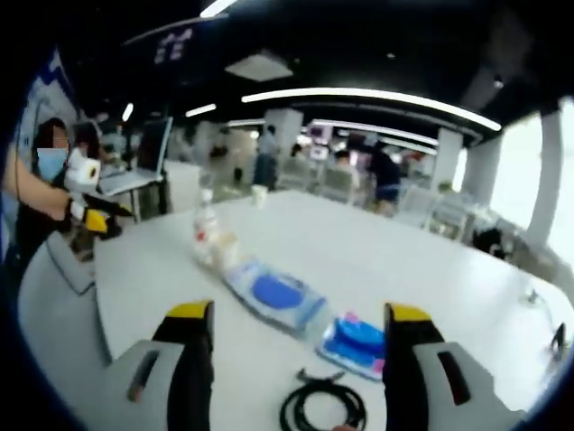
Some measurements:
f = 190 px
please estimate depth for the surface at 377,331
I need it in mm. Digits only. 272
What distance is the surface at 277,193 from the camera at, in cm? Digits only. 115.6
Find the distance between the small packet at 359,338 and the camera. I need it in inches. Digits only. 9.6
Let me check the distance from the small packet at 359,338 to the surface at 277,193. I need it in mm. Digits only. 984
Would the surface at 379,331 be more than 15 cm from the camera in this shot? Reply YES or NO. YES
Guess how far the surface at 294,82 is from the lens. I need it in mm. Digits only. 3618
